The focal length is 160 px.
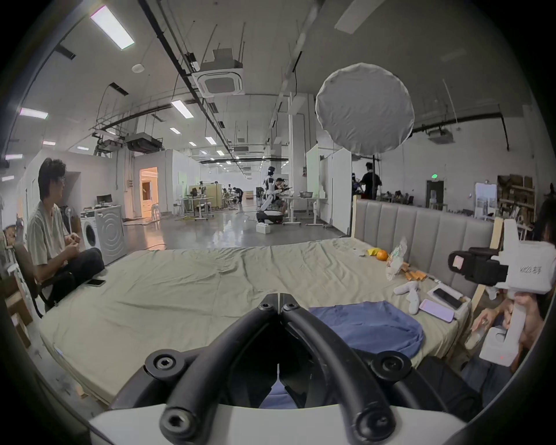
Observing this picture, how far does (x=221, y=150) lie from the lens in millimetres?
7209

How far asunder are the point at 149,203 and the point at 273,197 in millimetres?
5890

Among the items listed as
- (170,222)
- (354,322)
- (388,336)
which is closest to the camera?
(388,336)

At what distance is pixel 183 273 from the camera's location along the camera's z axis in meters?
0.797

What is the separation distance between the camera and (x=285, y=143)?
23.491 ft

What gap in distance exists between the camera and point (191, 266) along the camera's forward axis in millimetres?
902

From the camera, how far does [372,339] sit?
344mm

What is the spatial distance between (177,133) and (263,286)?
8436 mm

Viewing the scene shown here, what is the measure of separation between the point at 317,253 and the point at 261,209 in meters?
3.570

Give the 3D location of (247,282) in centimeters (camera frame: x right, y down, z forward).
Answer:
(-14.6, 28.7, 75.0)

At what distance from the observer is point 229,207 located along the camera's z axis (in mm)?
6963

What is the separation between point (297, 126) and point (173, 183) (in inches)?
223.13

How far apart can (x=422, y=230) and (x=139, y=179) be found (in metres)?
8.783

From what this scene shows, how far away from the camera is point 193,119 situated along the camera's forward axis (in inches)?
224.89

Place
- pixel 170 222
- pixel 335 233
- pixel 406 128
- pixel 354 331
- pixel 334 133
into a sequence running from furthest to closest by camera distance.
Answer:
pixel 170 222, pixel 335 233, pixel 334 133, pixel 406 128, pixel 354 331

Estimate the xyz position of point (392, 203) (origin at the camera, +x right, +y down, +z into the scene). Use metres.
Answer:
(0.789, -0.134, 0.962)

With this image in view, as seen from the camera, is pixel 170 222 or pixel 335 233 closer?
pixel 335 233

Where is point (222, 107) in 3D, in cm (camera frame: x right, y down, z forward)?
(-264.4, -546.5, 626.7)

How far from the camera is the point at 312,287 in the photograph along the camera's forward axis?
708 millimetres

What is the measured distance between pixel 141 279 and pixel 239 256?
2.109ft

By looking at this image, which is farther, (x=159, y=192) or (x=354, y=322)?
(x=159, y=192)

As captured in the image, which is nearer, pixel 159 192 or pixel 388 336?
pixel 388 336

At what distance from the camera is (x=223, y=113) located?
21.790 feet
